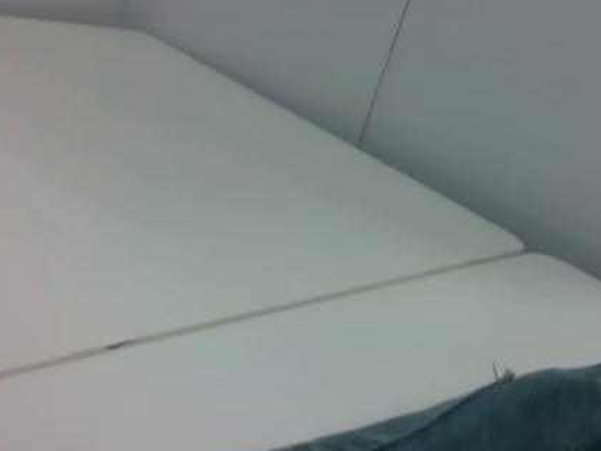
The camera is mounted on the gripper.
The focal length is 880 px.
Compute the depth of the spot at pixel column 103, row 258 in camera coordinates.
53.0 cm.
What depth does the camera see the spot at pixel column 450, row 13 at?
88.5 cm.
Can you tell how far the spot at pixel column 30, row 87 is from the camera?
80.1 cm.
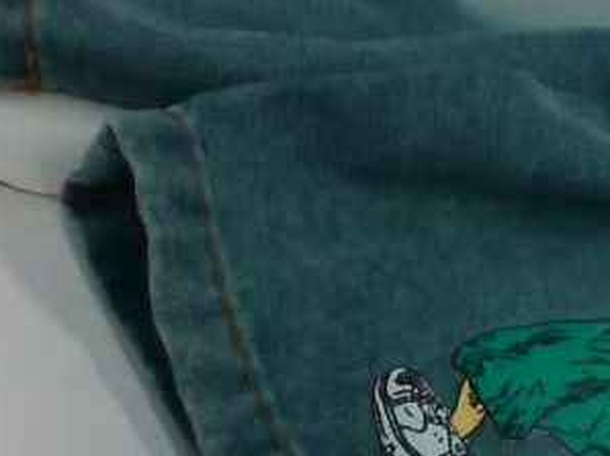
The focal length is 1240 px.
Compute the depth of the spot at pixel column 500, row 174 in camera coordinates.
28.7 cm.
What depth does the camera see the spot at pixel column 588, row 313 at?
28.5 cm.
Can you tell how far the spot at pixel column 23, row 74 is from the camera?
26.7 cm.
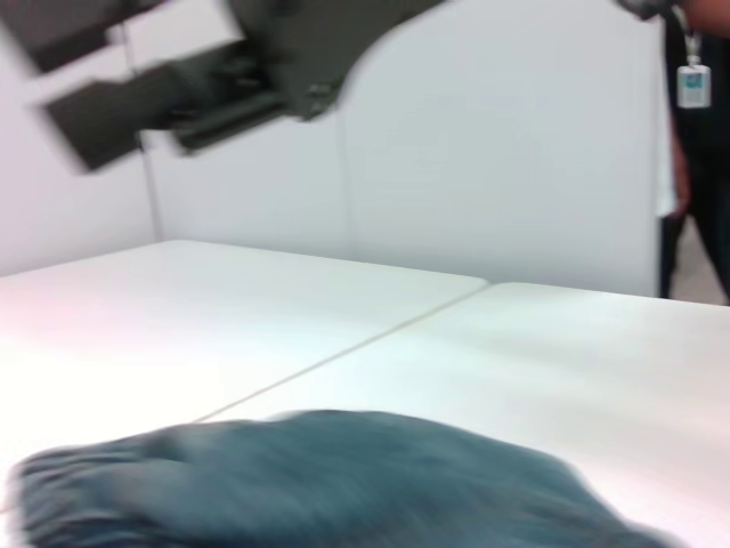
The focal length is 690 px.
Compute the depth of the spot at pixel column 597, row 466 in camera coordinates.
36.9 cm.
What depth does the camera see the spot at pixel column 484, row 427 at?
42.2 cm.
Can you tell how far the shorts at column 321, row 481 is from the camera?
33.7 cm.
